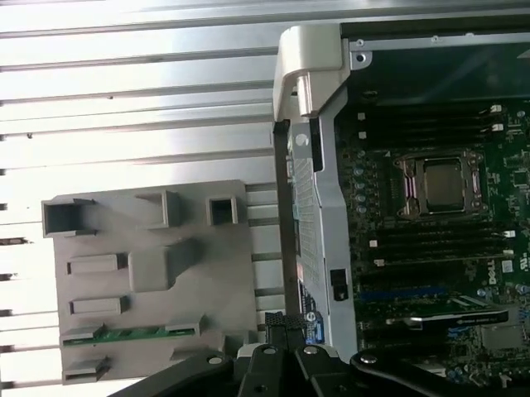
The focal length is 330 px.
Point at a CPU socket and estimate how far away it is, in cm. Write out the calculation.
Location: (440, 179)
Opposite edges: (404, 187), (479, 181)
Size in the image = √((479 - 404)² + (187 - 181)²) = 75 px
True size ≈ 8.5 cm
Depth = focal length · true size / size in the image = 330 · 8.5 / 75 = 37.4 cm
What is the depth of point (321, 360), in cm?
10.8
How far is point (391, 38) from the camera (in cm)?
21.2
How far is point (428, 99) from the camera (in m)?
0.356
